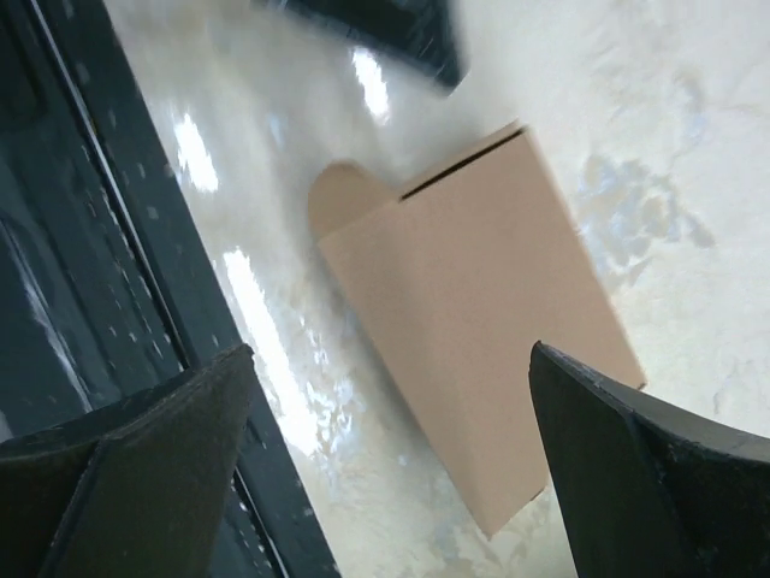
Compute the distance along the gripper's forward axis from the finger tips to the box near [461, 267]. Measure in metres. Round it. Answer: 0.09 metres
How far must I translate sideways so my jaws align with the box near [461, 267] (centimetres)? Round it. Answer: right: 4 centimetres
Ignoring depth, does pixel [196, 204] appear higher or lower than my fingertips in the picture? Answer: higher
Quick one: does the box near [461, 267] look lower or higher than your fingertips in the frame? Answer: higher
